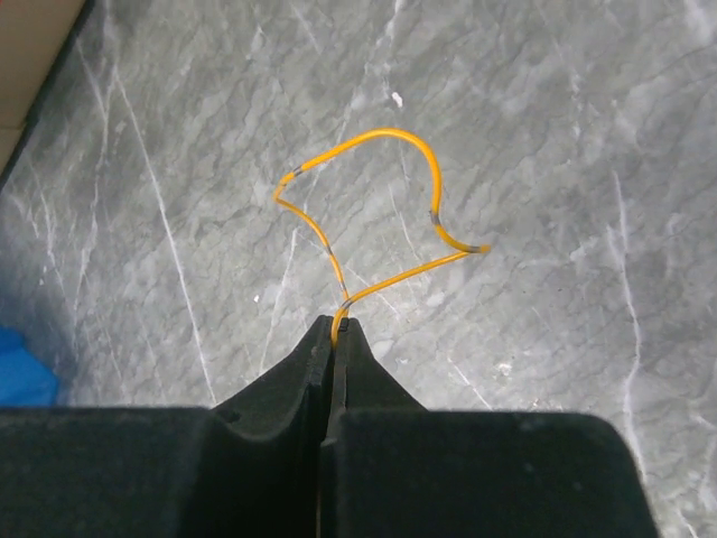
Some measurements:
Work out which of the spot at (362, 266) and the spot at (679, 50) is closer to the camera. The spot at (679, 50).
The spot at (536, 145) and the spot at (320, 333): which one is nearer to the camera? The nearer one is the spot at (320, 333).
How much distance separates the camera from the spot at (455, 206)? The spot at (455, 206) sits about 0.224 meters away.
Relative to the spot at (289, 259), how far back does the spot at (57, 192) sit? Close to 0.060 meters.
